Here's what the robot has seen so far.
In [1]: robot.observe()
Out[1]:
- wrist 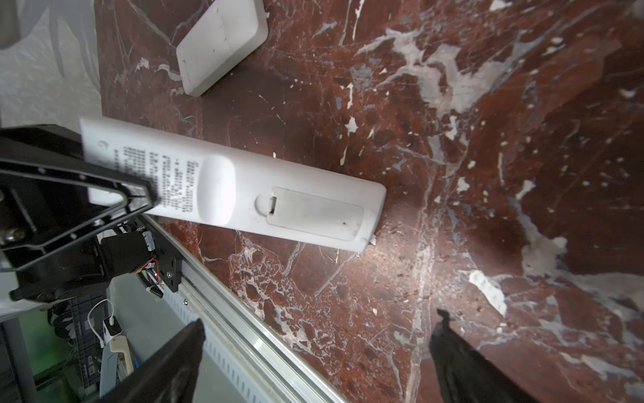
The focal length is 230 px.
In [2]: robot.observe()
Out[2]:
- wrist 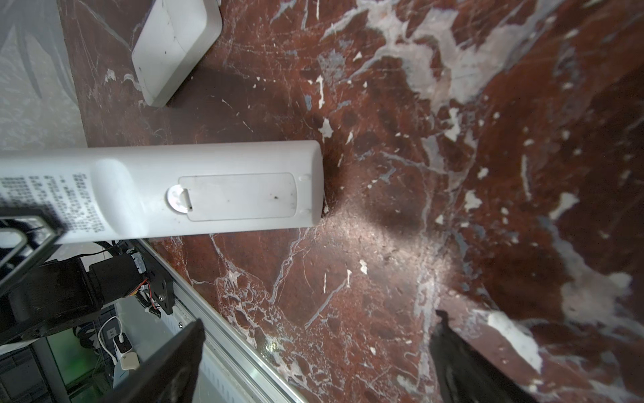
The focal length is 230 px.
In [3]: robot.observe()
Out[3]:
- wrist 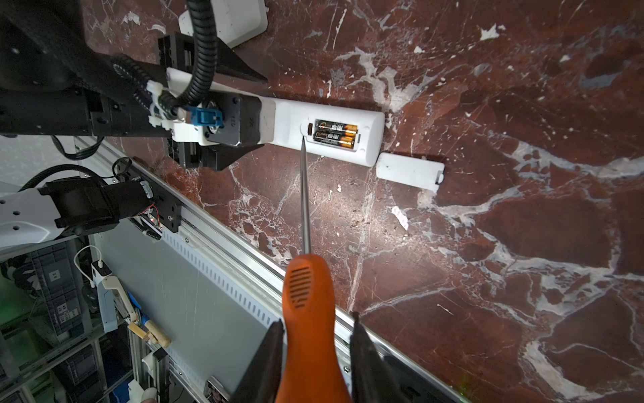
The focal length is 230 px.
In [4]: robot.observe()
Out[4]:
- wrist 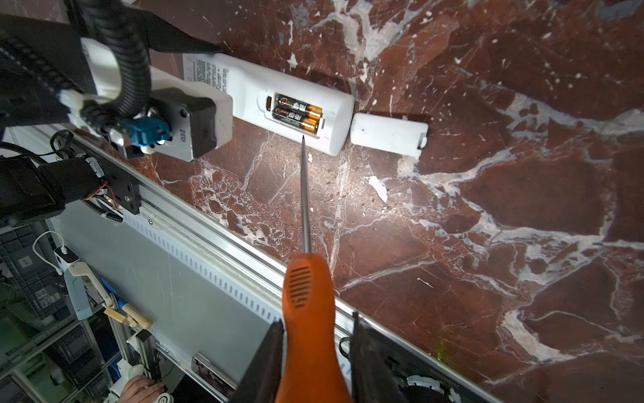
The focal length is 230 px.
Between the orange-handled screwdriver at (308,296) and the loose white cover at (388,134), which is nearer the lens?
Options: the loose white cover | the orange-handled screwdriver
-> the orange-handled screwdriver
